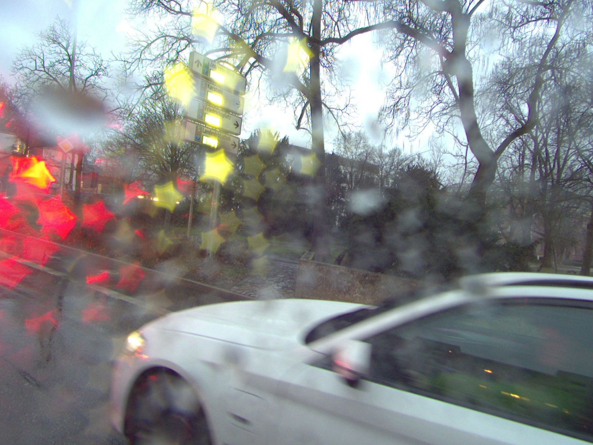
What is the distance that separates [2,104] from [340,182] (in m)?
32.4

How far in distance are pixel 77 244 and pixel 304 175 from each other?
1237 inches

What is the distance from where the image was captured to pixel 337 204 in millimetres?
40255

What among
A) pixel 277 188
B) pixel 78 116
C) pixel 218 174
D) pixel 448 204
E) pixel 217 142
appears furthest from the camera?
pixel 277 188

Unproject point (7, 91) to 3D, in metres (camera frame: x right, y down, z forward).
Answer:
(-9.92, -4.34, 13.05)

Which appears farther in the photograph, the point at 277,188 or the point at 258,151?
the point at 277,188

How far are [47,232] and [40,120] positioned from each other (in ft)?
12.9

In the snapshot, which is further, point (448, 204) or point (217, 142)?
point (217, 142)

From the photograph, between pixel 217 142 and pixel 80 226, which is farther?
pixel 80 226

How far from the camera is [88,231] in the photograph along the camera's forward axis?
13329mm

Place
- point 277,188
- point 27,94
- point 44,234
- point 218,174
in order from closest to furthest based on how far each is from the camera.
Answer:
point 44,234, point 27,94, point 218,174, point 277,188

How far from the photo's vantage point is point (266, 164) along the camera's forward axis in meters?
30.5

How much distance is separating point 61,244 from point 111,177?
3.71 meters

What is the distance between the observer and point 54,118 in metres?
13.9

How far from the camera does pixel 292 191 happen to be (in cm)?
3502

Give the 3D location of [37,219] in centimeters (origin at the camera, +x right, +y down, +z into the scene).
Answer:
(-1141, -10, 1654)

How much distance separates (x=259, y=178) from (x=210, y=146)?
73.7ft

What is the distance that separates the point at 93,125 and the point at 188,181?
24.0m

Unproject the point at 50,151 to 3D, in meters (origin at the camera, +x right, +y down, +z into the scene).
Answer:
(-9.17, -2.54, 14.08)

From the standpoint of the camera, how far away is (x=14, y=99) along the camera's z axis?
13268 mm

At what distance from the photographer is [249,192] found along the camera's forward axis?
31.2 m

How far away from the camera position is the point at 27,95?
16084mm

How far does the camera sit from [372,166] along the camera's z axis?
44250mm
